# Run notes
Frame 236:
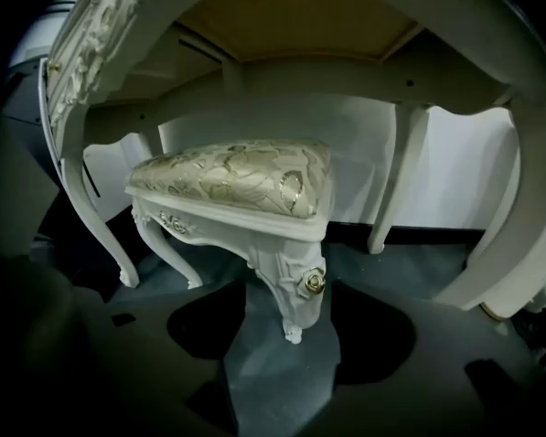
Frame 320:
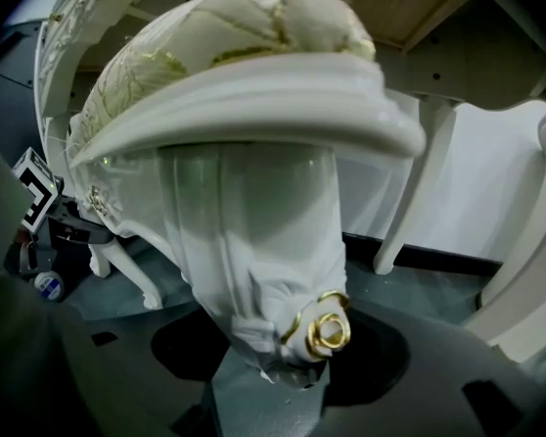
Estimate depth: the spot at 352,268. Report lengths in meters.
0.460 m.
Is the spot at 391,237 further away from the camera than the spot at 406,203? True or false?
True.
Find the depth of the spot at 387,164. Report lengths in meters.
0.352 m.
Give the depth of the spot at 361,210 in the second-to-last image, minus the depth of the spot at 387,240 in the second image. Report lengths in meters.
0.092 m.
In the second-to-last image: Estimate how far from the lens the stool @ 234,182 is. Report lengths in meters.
0.085 m.
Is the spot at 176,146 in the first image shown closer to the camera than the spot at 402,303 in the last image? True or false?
False.
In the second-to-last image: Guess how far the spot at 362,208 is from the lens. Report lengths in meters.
0.482 m.
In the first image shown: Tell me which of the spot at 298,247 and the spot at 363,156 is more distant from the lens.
The spot at 363,156.
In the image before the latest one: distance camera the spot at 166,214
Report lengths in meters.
0.153 m.
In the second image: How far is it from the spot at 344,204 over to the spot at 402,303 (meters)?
0.372 m.
